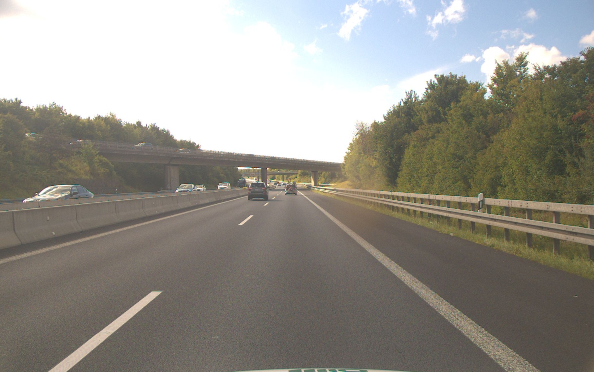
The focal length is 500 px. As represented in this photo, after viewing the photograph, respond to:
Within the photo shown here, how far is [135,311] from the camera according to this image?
614 centimetres

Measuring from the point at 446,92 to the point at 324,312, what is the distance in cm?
3680

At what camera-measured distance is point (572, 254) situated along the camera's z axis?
1129cm

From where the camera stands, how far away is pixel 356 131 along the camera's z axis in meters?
73.0

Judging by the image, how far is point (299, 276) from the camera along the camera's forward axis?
28.3 ft

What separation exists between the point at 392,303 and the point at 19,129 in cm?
6222

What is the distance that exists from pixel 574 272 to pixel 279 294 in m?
5.83

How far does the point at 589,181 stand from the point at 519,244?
4.82 metres

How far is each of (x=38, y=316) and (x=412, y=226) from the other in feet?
50.0

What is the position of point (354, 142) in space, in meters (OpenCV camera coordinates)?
(7.62, -5.61, 72.60)

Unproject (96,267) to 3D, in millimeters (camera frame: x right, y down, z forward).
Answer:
(-3798, 1493, 9211)

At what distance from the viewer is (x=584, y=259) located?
363 inches

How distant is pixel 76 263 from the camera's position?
31.6 ft

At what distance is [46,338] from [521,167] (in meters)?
19.0

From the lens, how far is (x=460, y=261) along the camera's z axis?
409 inches

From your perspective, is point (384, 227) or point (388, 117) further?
point (388, 117)

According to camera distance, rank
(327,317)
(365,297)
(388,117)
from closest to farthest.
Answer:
(327,317)
(365,297)
(388,117)

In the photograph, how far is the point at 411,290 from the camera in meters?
7.45

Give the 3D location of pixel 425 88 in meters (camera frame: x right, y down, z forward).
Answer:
(10.44, -7.61, 42.23)

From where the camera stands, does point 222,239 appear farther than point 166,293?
Yes

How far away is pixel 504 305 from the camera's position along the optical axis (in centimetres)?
661

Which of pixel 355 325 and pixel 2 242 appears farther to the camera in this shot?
pixel 2 242

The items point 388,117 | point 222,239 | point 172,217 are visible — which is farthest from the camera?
point 388,117
